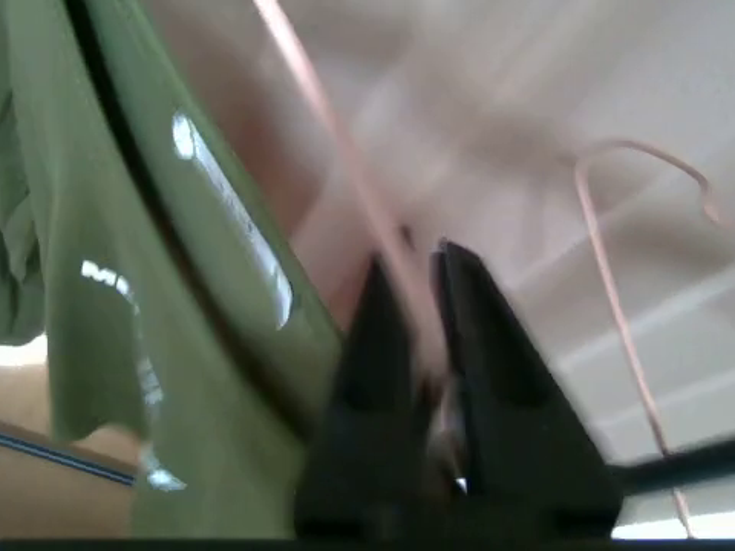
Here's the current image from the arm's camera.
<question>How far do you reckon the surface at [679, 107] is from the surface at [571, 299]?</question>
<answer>30.7 centimeters.</answer>
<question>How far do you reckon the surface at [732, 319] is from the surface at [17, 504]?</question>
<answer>106.5 centimeters.</answer>
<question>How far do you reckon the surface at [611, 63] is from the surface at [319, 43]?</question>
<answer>22.0 centimeters.</answer>
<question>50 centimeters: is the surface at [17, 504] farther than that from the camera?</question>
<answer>Yes.</answer>
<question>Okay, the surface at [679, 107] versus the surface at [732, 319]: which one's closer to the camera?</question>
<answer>The surface at [679, 107].</answer>
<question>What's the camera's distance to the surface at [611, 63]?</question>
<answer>36.2 centimeters.</answer>
